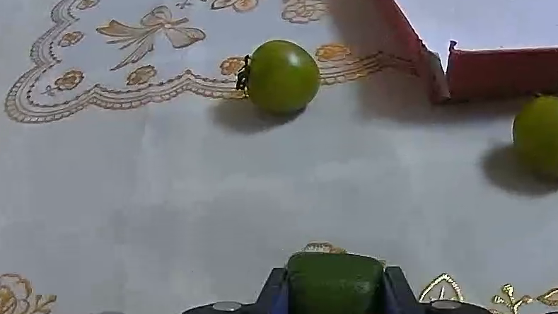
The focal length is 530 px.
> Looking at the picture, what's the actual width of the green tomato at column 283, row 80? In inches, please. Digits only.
1.3
